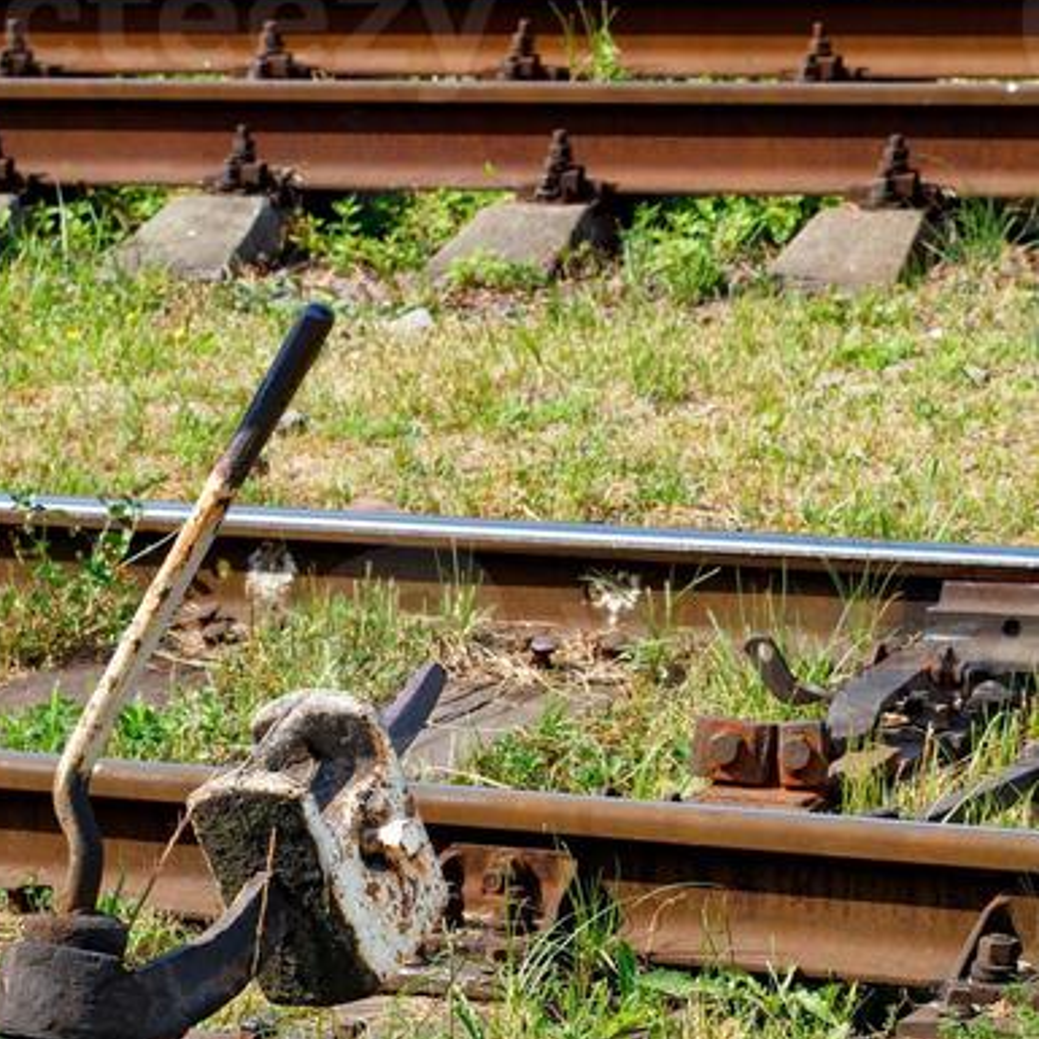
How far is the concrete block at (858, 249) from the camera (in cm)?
1790.6
